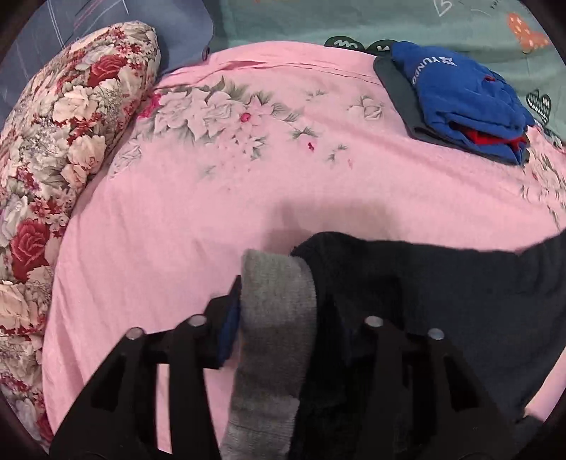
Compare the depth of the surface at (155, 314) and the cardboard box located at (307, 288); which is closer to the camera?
I can't tell, because I don't see any cardboard box.

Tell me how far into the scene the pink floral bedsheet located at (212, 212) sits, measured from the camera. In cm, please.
Seen from the camera, the pink floral bedsheet located at (212, 212) lies at a depth of 16.7 cm.

